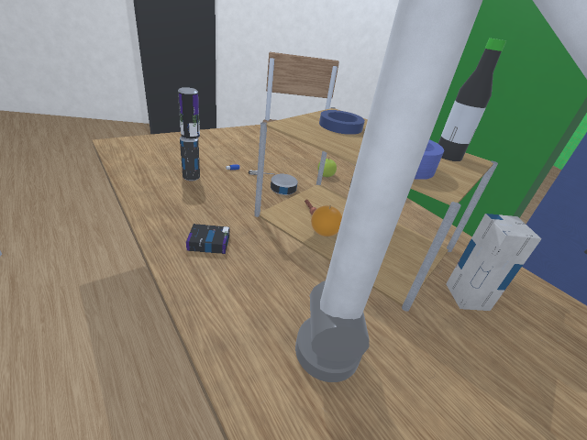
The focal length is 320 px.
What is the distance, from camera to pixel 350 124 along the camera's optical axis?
0.74 meters

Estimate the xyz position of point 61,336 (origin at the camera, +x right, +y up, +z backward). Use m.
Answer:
(-0.844, -0.426, -1.161)

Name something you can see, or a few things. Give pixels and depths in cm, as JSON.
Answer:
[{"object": "can", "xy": [283, 184], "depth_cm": 98.3}, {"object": "box", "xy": [208, 238], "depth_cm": 73.6}]

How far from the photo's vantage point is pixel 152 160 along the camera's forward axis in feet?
3.54

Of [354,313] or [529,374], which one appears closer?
[354,313]

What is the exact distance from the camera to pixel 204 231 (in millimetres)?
756

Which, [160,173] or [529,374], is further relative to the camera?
[160,173]

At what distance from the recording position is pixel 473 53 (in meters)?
1.79

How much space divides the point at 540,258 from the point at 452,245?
113.6 centimetres

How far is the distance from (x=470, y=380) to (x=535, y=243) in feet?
0.91

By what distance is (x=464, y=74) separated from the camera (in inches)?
73.08

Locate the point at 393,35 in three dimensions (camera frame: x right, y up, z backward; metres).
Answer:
(0.090, 0.165, -0.284)

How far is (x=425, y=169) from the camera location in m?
0.58

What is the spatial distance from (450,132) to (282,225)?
0.45 metres

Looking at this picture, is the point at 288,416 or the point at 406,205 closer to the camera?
the point at 288,416

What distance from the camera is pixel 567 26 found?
8.28 inches

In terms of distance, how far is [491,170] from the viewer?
2.375ft

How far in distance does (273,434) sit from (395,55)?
1.612 ft
